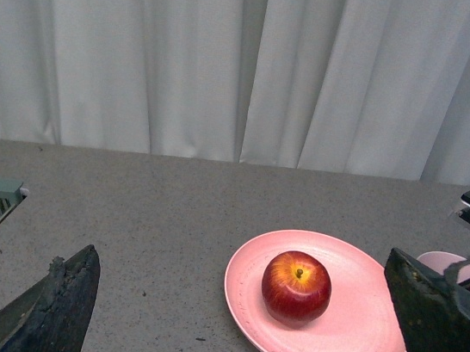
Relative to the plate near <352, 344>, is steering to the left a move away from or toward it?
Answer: Away from.
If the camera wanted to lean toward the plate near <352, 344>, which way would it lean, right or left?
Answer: Right.
